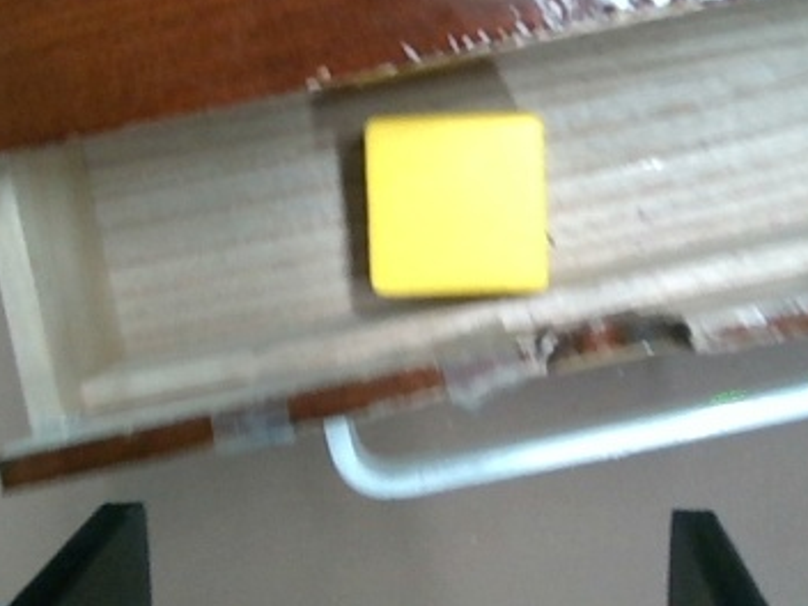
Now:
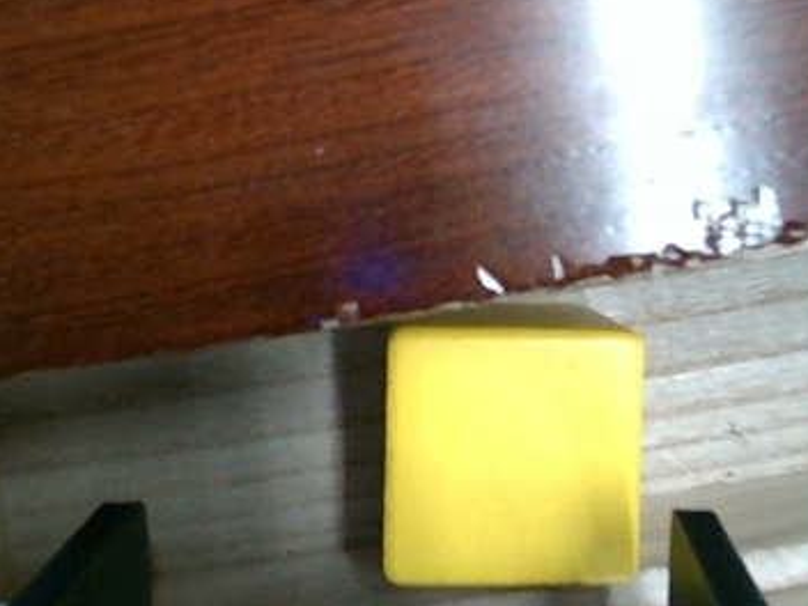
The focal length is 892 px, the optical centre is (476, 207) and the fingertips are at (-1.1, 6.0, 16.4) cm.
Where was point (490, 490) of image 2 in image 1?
[439, 225]
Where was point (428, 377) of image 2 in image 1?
[393, 151]
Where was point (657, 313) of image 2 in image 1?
[577, 127]
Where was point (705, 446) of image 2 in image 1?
[620, 227]
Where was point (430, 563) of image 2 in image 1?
[402, 277]
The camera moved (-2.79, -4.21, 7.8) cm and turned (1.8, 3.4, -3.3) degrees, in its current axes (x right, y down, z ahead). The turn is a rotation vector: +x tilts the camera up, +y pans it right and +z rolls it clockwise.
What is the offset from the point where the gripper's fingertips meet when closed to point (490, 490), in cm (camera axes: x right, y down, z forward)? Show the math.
Same point in image 1: (439, 225)
Lens distortion: small
Corrected for the turn = (439, 225) rotated by (-1.8, -3.4, 3.3) degrees = (384, 249)
Parallax in y = 249 - 490 = -241 px
Pixels from centre = 249 - 207 = 42 px
Depth = (focal length * move down - pixels from centre * move ahead) / parallax = (892 * (-4.21) - 42 * 7.8) / (-241) = (-3755.32 - 327.6) / (-241) = -4082.92 / (-241) = 16.9 cm
Right of the camera = (x - centre x) * depth / focal length = (490 - 476) * 16.9 / 892 = 0.3 cm
Down from the camera = (y - centre y) * depth / focal length = (490 - 207) * 16.9 / 892 = 5.4 cm
From the fingertips = (right, down, depth) - fingertips = (0.3, 5.4, 16.9) - (-1.1, 6.0, 16.4) = (1.4, -0.6, 0.5) cm
Between the fingers? maybe
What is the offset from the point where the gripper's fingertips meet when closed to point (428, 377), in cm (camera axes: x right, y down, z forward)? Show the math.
Same point in image 1: (393, 151)
Lens distortion: small
Corrected for the turn = (393, 151) rotated by (-1.8, -3.4, 3.3) degrees = (342, 173)
Parallax in y = 173 - 377 = -204 px
Pixels from centre = 173 - 207 = -34 px
Depth = (focal length * move down - pixels from centre * move ahead) / parallax = (892 * (-4.21) - (-34) * 7.8) / (-204) = (-3755.32 - (-265.2)) / (-204) = -3490.12 / (-204) = 17.1 cm
Right of the camera = (x - centre x) * depth / focal length = (428 - 476) * 17.1 / 892 = -0.9 cm
Down from the camera = (y - centre y) * depth / focal length = (377 - 207) * 17.1 / 892 = 3.3 cm
From the fingertips = (right, down, depth) - fingertips = (-0.9, 3.3, 17.1) - (-1.1, 6.0, 16.4) = (0.2, -2.7, 0.7) cm
Between the fingers? no
